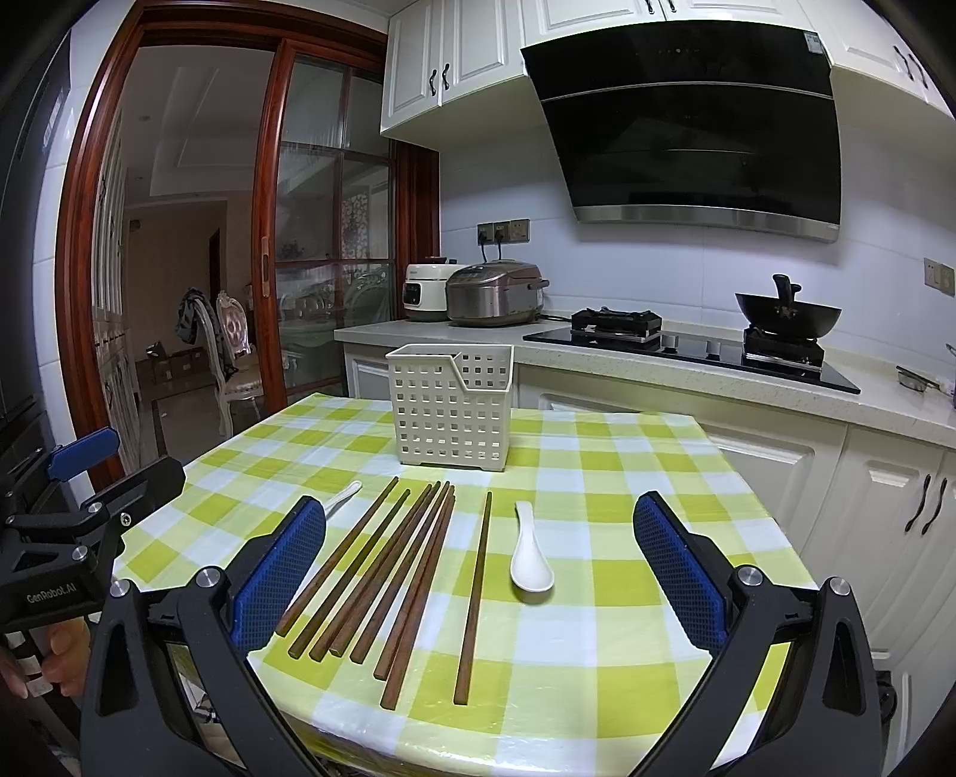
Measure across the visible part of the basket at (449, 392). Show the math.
True size ≈ 14.7 cm
Edge pixels: (393, 406), (510, 408)
Apparent size = √((510 − 393)² + (408 − 406)²) = 117 px
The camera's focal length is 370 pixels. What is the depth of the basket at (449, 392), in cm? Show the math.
Distance = focal length × true size ÷ apparent size = 370 × 14.7 ÷ 117 = 46.5 cm
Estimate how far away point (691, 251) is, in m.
1.005
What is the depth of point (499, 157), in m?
1.336
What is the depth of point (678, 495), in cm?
38.5
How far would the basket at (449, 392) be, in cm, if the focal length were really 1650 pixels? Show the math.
Distance = focal length × true size ÷ apparent size = 1650 × 14.7 ÷ 117 = 207.3 cm
